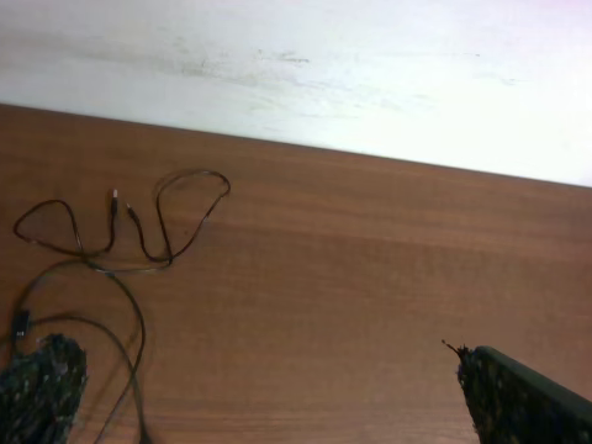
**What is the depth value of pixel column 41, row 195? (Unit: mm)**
About 530 millimetres.

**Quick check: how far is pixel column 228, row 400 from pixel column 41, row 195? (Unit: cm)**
Roughly 36.9 centimetres in a straight line.

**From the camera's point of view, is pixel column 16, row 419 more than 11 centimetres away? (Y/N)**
N

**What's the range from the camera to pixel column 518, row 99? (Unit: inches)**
21.2 inches or so.

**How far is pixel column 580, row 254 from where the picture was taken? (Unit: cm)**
I'd say 68.1 centimetres.

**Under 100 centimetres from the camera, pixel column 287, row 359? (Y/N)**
Y

